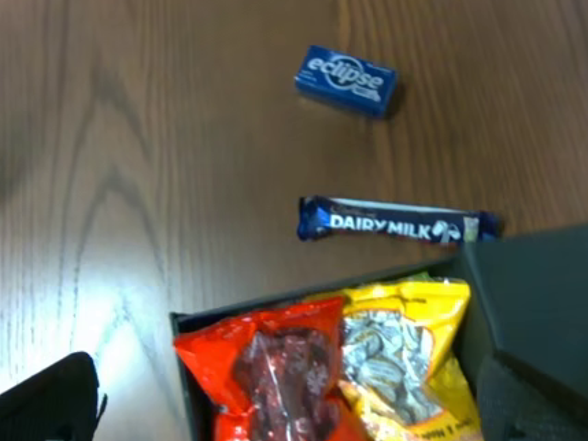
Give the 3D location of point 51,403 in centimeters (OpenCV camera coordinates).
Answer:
(-4.3, 3.2, 7.6)

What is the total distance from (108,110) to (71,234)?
0.377ft

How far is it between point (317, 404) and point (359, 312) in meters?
0.064

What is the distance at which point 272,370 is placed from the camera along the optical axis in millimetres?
259

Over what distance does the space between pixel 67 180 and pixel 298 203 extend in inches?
7.80

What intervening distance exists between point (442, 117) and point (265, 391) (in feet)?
0.865

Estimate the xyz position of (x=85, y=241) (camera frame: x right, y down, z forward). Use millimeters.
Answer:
(-172, 18, 360)

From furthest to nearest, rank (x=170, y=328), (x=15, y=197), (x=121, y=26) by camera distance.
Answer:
(x=121, y=26) > (x=15, y=197) > (x=170, y=328)

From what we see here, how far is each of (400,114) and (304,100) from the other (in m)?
0.082

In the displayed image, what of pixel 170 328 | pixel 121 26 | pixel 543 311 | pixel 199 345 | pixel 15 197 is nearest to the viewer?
pixel 199 345

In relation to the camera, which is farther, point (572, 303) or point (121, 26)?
point (121, 26)

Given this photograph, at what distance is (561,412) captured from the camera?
0.070 meters

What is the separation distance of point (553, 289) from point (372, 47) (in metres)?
0.246

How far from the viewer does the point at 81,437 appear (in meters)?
0.087

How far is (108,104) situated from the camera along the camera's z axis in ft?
1.283

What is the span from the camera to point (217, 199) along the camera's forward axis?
0.366 metres

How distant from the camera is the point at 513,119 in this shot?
0.376m

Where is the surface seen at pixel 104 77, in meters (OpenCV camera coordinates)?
(-0.172, -0.130, 0.398)

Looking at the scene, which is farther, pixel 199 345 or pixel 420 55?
pixel 420 55

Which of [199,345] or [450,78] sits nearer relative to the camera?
[199,345]

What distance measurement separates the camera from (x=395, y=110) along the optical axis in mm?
381

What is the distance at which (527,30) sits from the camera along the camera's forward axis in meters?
0.397

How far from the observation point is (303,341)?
27.1 cm
